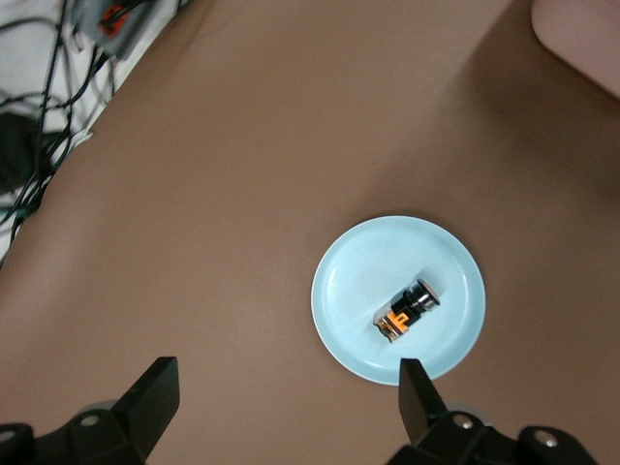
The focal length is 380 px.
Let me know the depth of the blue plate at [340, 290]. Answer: ~0.425 m.
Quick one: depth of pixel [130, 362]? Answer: ~0.472 m.
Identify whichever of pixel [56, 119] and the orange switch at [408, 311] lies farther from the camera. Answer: Pixel [56, 119].
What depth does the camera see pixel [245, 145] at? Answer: ~0.442 m.
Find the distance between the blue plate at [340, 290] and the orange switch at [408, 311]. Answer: ~0.079 m.
